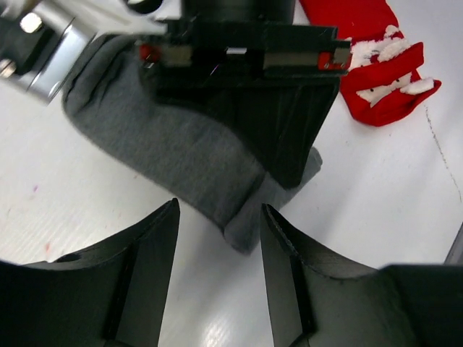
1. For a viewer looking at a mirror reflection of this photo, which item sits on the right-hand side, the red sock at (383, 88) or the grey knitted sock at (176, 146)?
the grey knitted sock
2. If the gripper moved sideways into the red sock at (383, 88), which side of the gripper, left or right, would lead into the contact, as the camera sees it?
right
